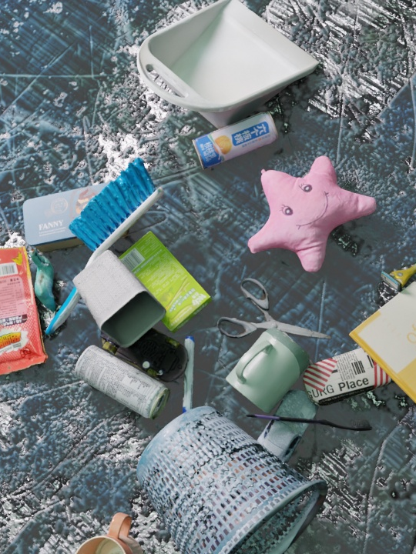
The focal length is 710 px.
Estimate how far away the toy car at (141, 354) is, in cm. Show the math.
Opposite edges: (101, 333), (180, 377)
Physical span ≈ 14.3 cm
Apparent span = √((180 − 101)² + (377 − 333)²) = 90 px
Distance = focal length × physical span / apparent span = 710 × 14.3 / 90 = 112.8 cm
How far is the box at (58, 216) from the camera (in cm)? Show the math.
Opposite edges: (23, 203), (107, 185)
Physical span ≈ 14.5 cm
Apparent span = √((107 − 23)² + (203 − 185)²) = 86 px
Distance = focal length × physical span / apparent span = 710 × 14.5 / 86 = 119.7 cm
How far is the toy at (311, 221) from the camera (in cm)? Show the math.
Opposite edges: (248, 247), (375, 200)
Physical span ≈ 21.2 cm
Apparent span = √((375 − 248)² + (247 − 200)²) = 135 px
Distance = focal length × physical span / apparent span = 710 × 21.2 / 135 = 111.5 cm
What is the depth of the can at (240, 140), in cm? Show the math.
Opposite edges: (197, 155), (275, 124)
Physical span ≈ 13.9 cm
Apparent span = √((275 − 197)² + (155 − 124)²) = 84 px
Distance = focal length × physical span / apparent span = 710 × 13.9 / 84 = 117.5 cm
